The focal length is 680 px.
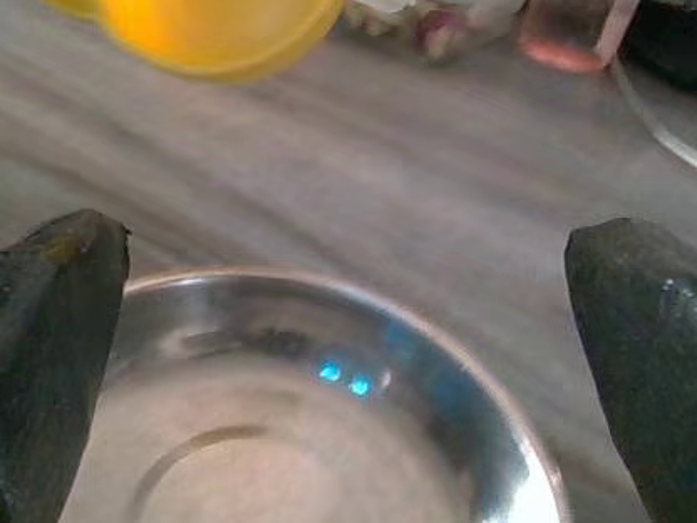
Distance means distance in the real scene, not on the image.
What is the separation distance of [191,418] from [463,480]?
0.271 ft

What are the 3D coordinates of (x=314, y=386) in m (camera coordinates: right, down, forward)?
(-0.012, 0.040, 0.224)

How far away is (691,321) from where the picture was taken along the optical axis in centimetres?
7.3

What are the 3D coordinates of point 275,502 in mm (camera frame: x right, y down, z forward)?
(-21, 68, 197)

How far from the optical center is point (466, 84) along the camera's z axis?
47.1 centimetres

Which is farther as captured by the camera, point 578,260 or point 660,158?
point 660,158

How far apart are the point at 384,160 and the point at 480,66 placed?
176mm

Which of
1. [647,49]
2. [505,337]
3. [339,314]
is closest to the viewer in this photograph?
[339,314]

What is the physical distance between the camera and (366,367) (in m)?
0.225

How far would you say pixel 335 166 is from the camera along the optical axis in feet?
1.168

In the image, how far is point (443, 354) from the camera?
217 mm

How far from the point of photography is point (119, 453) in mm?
197

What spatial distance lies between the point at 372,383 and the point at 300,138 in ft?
0.622

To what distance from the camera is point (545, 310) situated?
0.290 m

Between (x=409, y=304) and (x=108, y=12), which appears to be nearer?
(x=108, y=12)

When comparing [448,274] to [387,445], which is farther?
[448,274]

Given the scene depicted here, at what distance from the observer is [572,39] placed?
0.524 metres

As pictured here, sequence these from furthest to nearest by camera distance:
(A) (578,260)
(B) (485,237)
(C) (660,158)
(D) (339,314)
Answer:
(C) (660,158) → (B) (485,237) → (D) (339,314) → (A) (578,260)

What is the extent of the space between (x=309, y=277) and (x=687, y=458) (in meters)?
0.167

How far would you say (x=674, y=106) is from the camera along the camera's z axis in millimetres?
495

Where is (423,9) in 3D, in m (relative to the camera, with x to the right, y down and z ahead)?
(0.051, -0.173, 0.456)

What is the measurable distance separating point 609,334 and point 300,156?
284 millimetres

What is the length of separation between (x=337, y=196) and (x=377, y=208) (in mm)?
21
